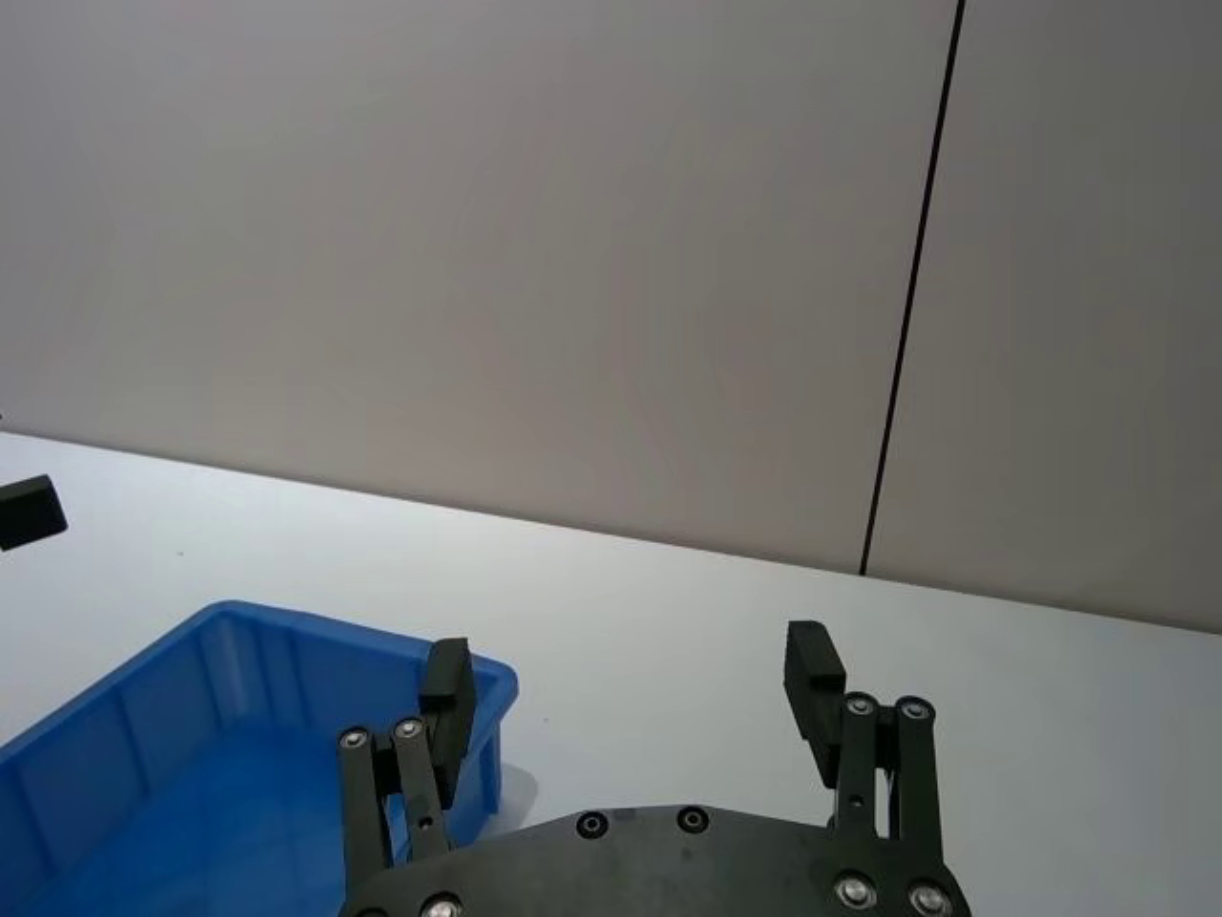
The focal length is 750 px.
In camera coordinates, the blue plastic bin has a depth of 371 millimeters.
